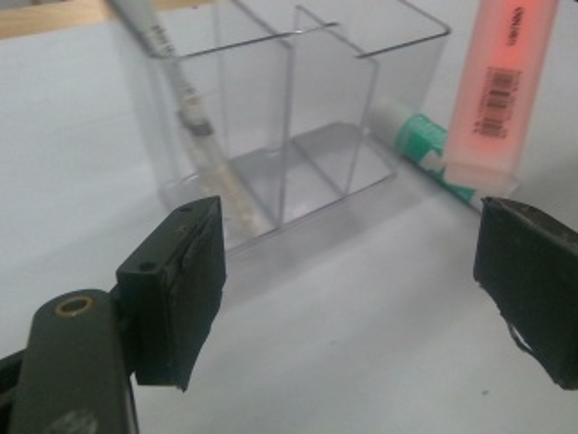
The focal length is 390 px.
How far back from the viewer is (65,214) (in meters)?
0.204

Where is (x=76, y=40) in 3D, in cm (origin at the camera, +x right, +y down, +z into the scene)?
(-16.5, -13.7, 31.3)

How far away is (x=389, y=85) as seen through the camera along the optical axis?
16.5 centimetres

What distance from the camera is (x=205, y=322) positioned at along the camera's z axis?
86mm

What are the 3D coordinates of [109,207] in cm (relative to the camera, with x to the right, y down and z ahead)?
(-9.3, -0.5, 20.8)

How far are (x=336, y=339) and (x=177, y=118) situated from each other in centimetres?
10.8

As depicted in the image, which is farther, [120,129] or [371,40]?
[120,129]

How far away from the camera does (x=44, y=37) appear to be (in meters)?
0.314

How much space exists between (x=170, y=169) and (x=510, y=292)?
14.0 centimetres

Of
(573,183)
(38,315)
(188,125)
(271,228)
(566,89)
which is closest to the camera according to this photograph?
(38,315)

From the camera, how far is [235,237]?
7.55 inches

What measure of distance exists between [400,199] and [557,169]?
0.378 ft

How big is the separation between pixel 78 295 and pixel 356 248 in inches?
5.69

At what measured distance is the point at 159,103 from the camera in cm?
14.0

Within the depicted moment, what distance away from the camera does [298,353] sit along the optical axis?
161mm

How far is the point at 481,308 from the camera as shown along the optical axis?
17.6cm

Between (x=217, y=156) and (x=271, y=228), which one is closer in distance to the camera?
(x=217, y=156)

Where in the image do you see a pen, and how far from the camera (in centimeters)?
(190,116), 13.8 centimeters
